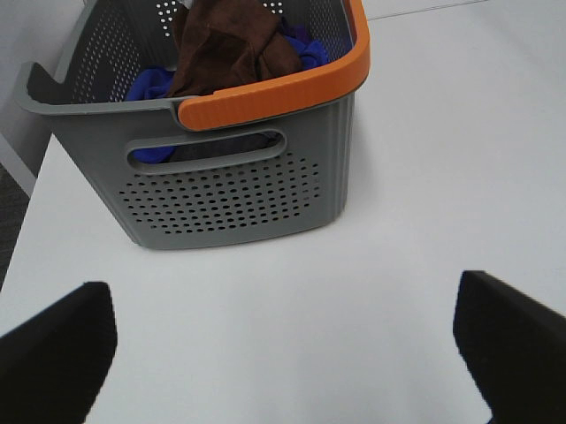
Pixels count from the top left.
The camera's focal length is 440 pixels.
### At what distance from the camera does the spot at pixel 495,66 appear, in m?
0.59 meters

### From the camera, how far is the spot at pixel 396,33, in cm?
68 centimeters

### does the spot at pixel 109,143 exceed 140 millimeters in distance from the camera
yes

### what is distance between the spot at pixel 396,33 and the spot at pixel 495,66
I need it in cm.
16 centimeters

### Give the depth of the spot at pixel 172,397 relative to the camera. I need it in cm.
35 centimeters

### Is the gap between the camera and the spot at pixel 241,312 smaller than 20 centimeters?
no

